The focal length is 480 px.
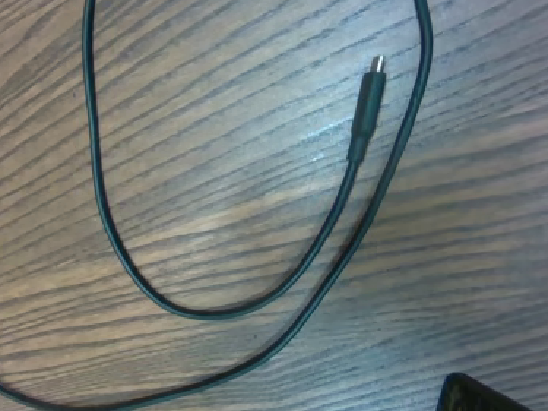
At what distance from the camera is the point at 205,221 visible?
21.8 cm

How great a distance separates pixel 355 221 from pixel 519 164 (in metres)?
0.063

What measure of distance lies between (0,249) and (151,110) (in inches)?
4.70

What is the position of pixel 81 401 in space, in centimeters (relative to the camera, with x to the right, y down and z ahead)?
(-10.6, 10.8, 24.5)

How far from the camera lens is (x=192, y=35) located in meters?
0.209

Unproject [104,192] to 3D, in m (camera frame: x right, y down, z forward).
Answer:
(-0.084, -0.007, 0.227)

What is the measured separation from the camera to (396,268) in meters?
0.204

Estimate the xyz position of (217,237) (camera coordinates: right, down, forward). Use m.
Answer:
(-0.027, 0.015, 0.218)

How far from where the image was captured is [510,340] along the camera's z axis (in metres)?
0.198

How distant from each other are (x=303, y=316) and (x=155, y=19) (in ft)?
0.489

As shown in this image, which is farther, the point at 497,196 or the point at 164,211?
the point at 164,211

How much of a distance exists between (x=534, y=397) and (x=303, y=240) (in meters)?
0.109

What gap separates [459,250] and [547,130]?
53 millimetres

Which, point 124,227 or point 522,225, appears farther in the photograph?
point 124,227

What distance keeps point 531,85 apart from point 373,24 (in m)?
0.061

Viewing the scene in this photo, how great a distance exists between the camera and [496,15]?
186 mm

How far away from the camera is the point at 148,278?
227mm

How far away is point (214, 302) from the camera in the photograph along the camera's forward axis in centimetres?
22.2

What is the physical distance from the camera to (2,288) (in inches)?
9.73

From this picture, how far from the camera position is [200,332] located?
0.739ft

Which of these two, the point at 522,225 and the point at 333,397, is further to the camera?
the point at 333,397
